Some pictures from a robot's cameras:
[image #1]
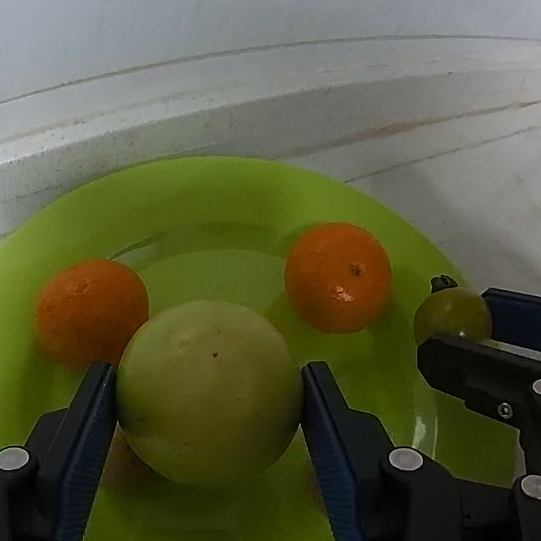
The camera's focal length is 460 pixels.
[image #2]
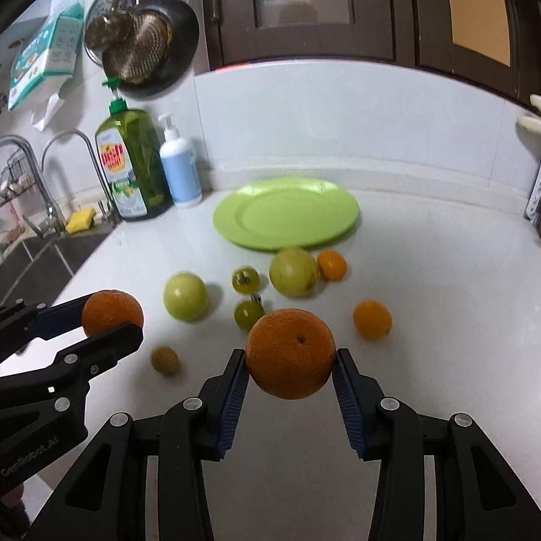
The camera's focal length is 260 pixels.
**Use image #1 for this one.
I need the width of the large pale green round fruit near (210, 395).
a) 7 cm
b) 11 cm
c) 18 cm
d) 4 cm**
d

